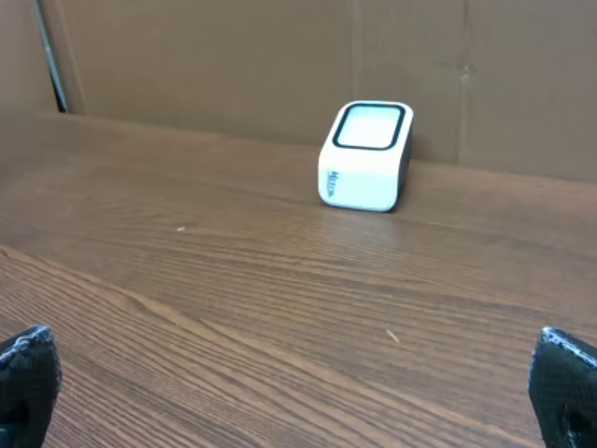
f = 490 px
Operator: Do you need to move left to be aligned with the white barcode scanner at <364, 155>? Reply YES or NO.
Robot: NO
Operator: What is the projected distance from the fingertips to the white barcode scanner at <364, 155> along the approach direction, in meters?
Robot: 0.414 m
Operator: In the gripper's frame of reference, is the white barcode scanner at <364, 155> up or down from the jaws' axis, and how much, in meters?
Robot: down: 0.127 m
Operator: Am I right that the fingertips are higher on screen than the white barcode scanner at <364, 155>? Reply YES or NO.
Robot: NO
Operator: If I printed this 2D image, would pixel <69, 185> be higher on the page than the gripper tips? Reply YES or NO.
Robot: YES
